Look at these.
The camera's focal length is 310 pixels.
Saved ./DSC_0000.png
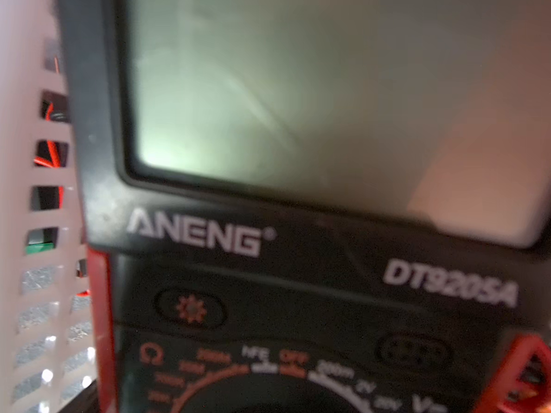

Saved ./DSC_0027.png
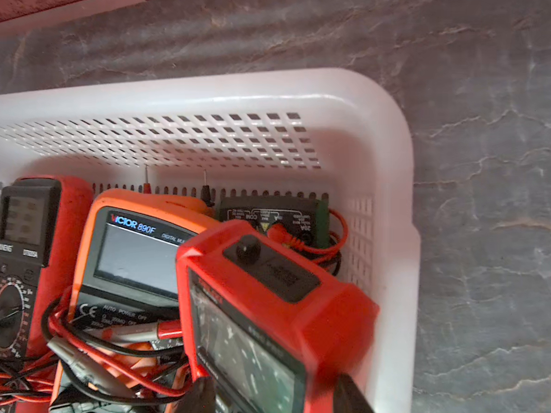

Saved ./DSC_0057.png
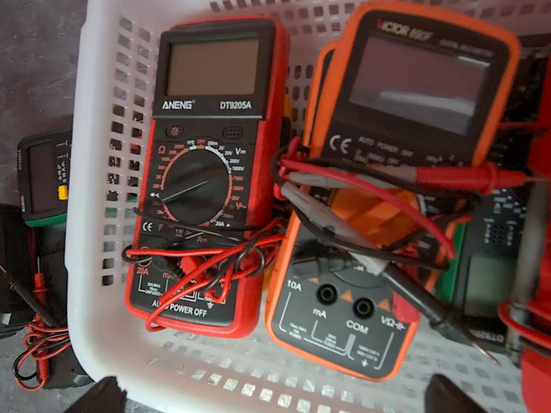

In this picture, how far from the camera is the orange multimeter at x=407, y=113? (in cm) The orange multimeter at x=407, y=113 is at a depth of 14.9 cm.
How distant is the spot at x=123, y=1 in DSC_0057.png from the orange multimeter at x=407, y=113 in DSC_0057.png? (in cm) The distance of the orange multimeter at x=407, y=113 in DSC_0057.png from the spot at x=123, y=1 in DSC_0057.png is about 18.2 cm.
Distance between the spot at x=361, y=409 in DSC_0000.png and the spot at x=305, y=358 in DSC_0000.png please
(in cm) The distance separating the spot at x=361, y=409 in DSC_0000.png and the spot at x=305, y=358 in DSC_0000.png is roughly 1.7 cm.
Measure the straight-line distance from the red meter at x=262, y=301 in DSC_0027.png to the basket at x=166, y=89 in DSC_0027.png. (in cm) The real-world distance between the red meter at x=262, y=301 in DSC_0027.png and the basket at x=166, y=89 in DSC_0027.png is approximately 11.6 cm.
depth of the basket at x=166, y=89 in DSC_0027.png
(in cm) The basket at x=166, y=89 in DSC_0027.png appears at a camera distance of 16.3 cm.
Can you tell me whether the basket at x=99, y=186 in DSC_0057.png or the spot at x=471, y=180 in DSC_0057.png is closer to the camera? The basket at x=99, y=186 in DSC_0057.png and the spot at x=471, y=180 in DSC_0057.png differ in depth, and the closer of them is the spot at x=471, y=180 in DSC_0057.png.
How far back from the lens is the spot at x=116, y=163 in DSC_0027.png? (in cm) The estimated depth of the spot at x=116, y=163 in DSC_0027.png from the camera is 27.3 cm.
